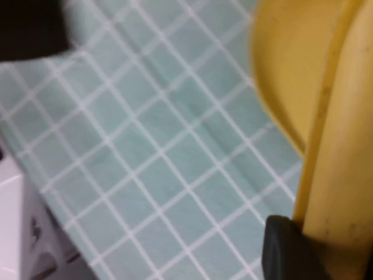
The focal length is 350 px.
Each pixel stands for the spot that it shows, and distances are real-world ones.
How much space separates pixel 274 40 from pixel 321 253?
0.983 feet

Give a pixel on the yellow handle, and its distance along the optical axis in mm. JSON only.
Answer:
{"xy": [341, 145], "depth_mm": 84}

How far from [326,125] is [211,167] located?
280mm

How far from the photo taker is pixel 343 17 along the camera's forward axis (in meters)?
0.083

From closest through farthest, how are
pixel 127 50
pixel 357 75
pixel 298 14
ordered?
pixel 357 75, pixel 298 14, pixel 127 50

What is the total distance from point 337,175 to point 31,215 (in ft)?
1.329

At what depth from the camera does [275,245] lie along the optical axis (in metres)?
0.102

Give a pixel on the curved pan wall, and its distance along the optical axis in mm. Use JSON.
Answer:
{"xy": [285, 64], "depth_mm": 355}

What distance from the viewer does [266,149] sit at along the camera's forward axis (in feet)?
1.170

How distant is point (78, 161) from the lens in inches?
15.64

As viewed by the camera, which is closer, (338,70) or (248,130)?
(338,70)

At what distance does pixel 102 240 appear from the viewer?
1.265ft

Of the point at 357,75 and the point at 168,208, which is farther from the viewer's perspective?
the point at 168,208

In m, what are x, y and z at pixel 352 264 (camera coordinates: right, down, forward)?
(0.044, 0.031, 0.094)

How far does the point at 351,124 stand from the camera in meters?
0.081

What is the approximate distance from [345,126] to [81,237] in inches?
14.12

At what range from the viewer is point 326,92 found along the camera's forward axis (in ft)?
0.288

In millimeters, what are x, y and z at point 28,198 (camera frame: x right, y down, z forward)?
(-181, 58, 411)

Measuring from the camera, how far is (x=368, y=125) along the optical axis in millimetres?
80
